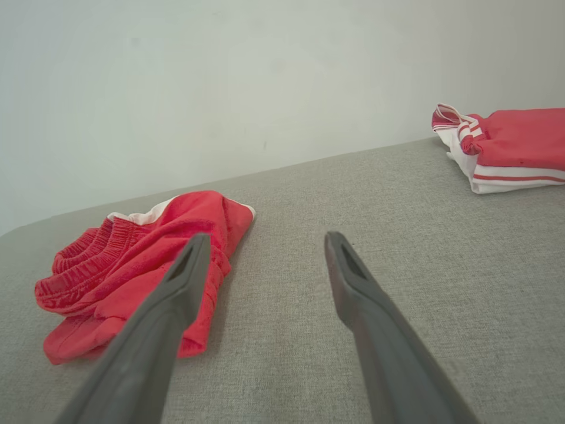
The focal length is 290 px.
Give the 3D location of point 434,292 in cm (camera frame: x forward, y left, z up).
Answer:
(19.1, -10.3, -5.5)

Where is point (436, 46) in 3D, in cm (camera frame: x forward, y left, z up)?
(53.2, -27.7, 29.7)

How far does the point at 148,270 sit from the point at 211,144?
47.4cm

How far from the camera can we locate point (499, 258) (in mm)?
202

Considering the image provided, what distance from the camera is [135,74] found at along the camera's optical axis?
0.593 metres

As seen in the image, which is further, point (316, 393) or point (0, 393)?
point (0, 393)

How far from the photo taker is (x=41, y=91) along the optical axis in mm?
622

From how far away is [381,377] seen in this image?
6.0 centimetres

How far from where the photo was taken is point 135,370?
0.059 meters

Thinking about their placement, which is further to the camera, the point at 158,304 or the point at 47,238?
the point at 47,238

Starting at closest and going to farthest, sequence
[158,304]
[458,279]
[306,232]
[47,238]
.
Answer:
[158,304] → [458,279] → [306,232] → [47,238]

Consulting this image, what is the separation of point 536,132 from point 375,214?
0.187m

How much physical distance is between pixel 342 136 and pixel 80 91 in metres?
0.567

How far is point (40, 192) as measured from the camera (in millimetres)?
738

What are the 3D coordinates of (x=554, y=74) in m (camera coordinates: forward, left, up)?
(0.530, -0.502, 0.255)

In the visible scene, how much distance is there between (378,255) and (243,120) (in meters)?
0.477

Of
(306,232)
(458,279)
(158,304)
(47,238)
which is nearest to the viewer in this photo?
(158,304)

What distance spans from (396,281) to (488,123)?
0.258m

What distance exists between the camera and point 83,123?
648 mm

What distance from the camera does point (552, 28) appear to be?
500 mm

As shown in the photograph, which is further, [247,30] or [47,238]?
[247,30]

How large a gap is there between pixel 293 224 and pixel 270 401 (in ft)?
0.557

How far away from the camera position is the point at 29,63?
0.597 m
